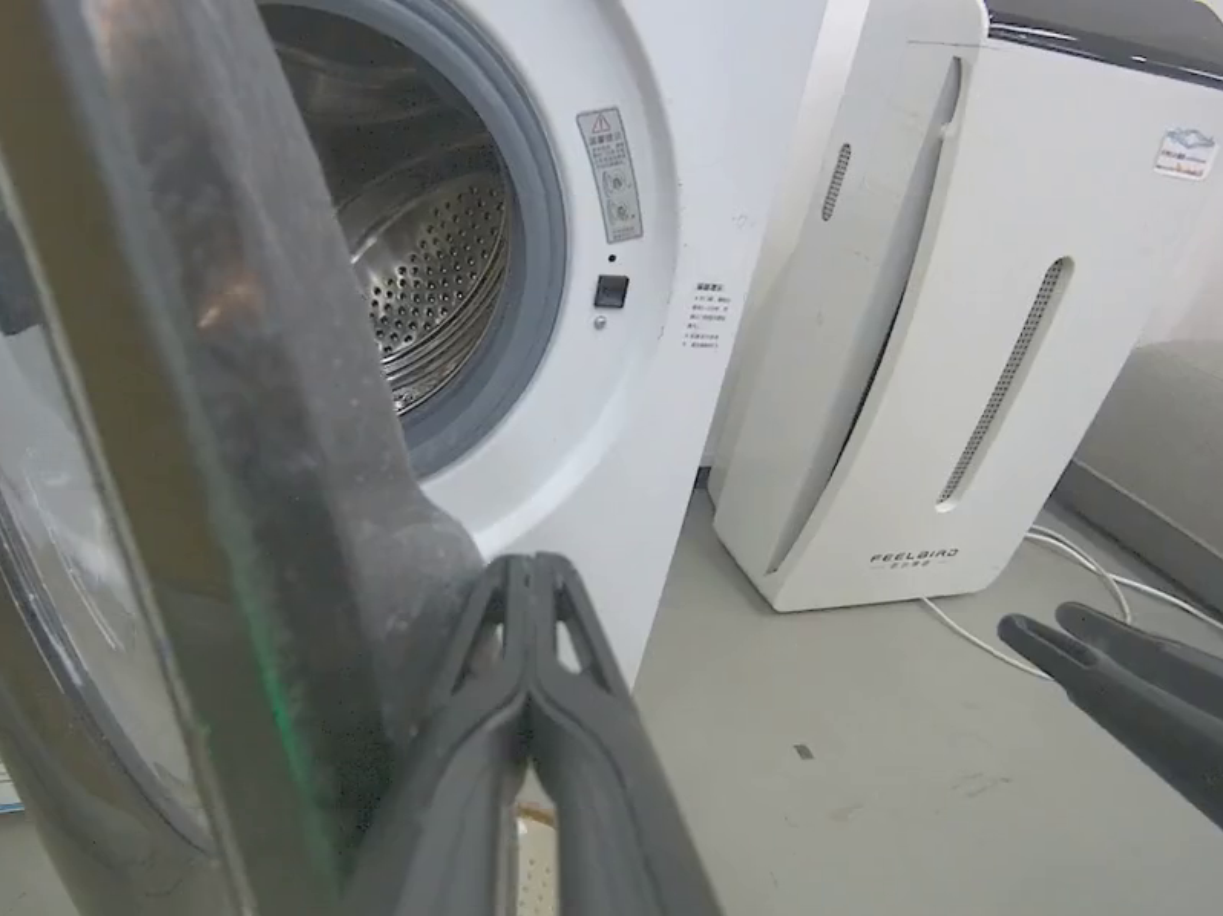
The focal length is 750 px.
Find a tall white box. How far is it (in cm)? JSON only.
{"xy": [950, 305], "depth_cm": 75.8}
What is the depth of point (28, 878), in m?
0.599
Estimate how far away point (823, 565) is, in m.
0.936
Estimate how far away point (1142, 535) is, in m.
1.233
